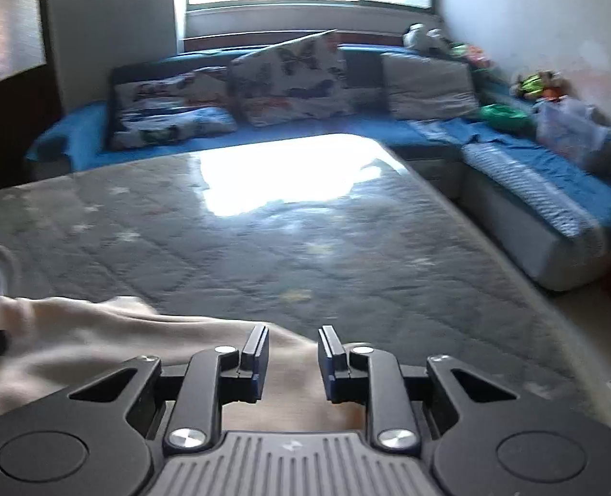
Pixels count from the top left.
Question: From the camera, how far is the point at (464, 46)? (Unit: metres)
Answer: 2.033 m

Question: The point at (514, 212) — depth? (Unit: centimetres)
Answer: 126.7 cm

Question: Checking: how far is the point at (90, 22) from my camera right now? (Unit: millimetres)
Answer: 1456 mm

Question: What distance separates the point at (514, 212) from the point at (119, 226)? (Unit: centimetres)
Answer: 139.9 cm

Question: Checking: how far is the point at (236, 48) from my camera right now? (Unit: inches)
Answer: 71.5 in

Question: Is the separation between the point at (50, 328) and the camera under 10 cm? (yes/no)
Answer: no

